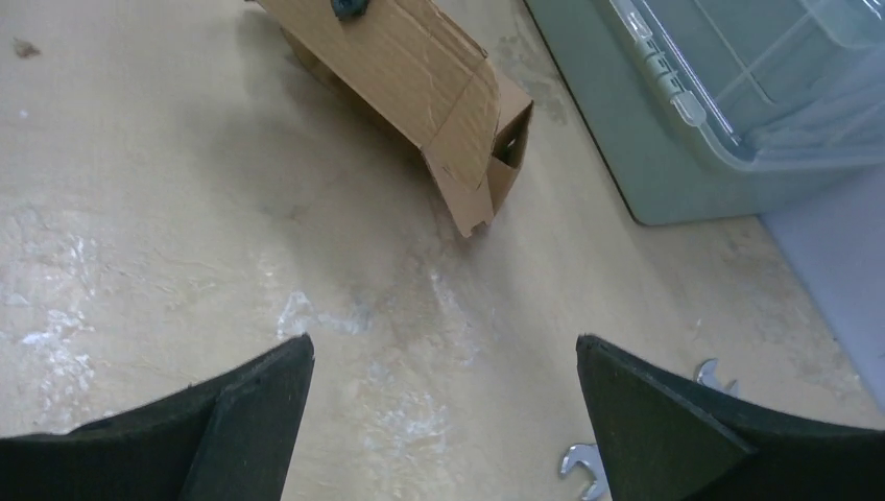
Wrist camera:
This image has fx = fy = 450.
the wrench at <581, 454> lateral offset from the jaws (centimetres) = right by 8.6
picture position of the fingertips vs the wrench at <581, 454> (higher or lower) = higher
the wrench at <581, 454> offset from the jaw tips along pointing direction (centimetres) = 2.4
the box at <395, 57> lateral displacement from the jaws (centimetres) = left by 2.2
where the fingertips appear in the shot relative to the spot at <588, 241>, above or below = below
